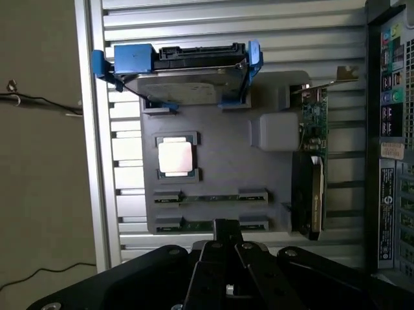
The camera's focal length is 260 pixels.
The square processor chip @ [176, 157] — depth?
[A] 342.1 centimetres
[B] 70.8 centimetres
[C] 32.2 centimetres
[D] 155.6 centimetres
C
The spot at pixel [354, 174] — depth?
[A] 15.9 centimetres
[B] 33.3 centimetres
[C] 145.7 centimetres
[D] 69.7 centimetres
B
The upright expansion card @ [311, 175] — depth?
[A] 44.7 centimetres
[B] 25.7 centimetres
B
